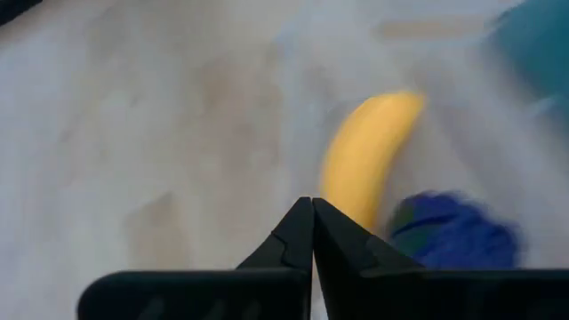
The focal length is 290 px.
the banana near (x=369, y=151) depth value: 15.3cm
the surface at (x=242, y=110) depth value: 22.1cm
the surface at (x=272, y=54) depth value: 22.9cm
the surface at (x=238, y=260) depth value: 18.8cm
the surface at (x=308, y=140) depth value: 20.1cm
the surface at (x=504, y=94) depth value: 17.9cm
